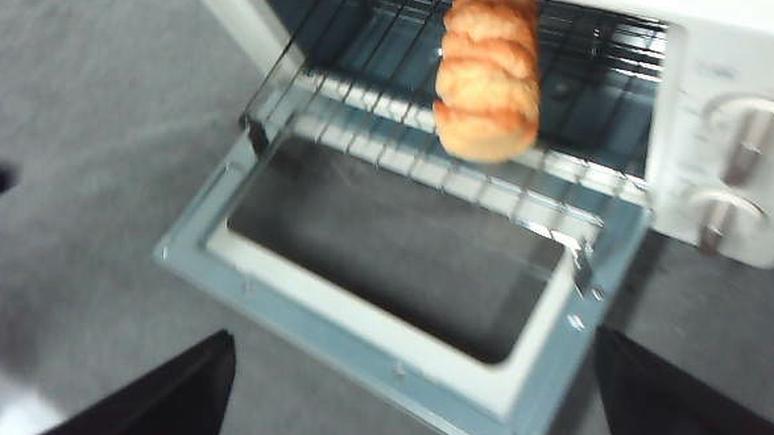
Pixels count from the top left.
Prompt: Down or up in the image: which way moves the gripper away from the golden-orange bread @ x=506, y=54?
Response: down

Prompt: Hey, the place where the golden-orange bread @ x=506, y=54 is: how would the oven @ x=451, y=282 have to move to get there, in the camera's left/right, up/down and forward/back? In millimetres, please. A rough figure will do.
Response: 23 right; 130 up; 92 back

